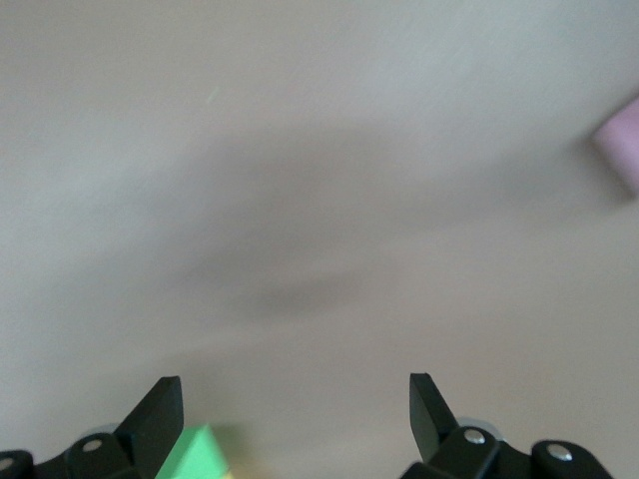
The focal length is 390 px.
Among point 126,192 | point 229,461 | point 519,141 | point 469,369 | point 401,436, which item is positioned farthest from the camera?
point 229,461

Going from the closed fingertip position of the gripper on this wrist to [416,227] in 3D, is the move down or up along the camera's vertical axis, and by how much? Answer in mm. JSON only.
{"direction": "up", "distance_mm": 70}

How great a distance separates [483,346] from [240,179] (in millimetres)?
241

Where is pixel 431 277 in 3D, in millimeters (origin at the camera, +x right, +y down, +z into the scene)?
(87, 29, 306)

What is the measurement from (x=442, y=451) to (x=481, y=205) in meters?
0.220

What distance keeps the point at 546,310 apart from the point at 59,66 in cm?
41.5

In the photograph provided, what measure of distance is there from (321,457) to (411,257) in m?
0.221

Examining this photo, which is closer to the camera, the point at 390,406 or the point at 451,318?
the point at 451,318

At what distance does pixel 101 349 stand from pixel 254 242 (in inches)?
7.31

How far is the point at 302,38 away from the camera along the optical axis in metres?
0.260

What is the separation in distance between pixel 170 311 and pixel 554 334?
32.3cm

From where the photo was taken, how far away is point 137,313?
34.0 cm

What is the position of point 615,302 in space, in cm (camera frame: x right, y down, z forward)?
(23.0, 4.8, 30.0)

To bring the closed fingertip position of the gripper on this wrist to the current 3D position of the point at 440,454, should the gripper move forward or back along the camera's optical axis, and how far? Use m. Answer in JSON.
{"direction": "back", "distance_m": 0.066}

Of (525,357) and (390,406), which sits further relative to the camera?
(390,406)

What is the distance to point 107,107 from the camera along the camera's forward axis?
0.286 meters

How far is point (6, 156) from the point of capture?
0.999 ft

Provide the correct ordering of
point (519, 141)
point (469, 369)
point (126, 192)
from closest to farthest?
point (519, 141) < point (126, 192) < point (469, 369)

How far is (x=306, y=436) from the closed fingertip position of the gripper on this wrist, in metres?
0.239

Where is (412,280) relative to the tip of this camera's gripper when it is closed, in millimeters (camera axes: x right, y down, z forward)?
(83, -28, 144)

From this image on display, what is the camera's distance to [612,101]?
0.256 metres

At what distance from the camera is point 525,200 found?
0.922ft

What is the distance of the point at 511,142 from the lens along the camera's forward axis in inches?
10.61

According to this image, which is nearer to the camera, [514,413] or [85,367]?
[514,413]

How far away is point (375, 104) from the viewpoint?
0.269 meters

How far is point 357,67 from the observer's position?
26.3 centimetres

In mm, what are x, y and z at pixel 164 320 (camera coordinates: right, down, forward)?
(-139, 70, 340)
